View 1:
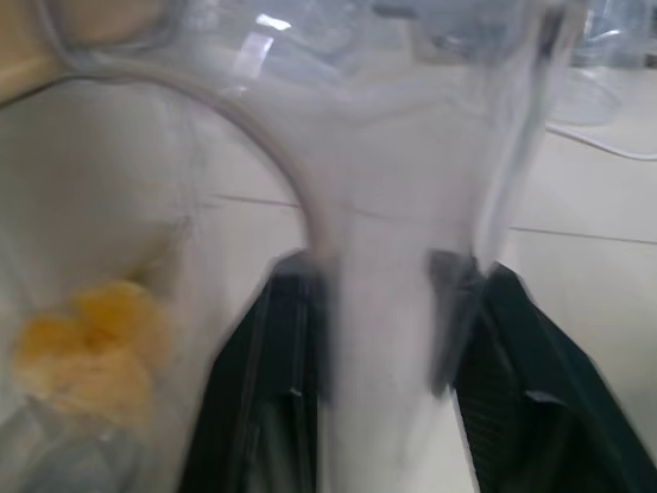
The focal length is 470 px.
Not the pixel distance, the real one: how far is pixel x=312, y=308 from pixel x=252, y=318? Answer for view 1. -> 1.0 cm
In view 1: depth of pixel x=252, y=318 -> 7.0 cm
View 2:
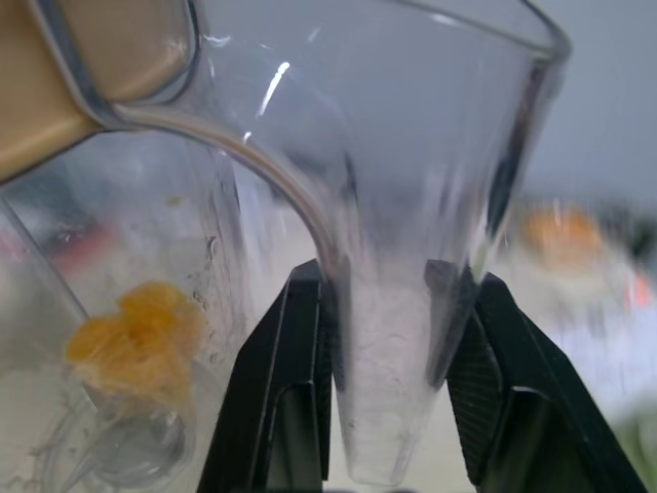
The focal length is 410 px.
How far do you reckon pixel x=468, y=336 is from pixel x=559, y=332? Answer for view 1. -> 1.4 cm
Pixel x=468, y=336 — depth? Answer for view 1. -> 7.4 cm
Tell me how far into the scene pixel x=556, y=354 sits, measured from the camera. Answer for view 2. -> 6.6 cm
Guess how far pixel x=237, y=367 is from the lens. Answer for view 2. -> 6.3 cm
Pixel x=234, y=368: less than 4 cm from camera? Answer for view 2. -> no
